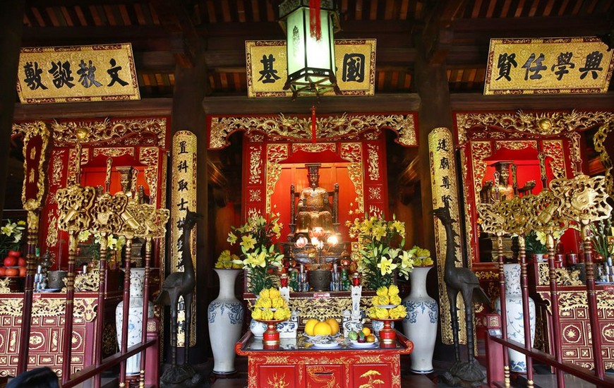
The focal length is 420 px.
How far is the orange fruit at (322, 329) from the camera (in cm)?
297.1
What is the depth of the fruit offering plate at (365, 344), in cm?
285.2
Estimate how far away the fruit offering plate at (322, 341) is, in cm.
289.8
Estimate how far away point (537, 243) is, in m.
4.33
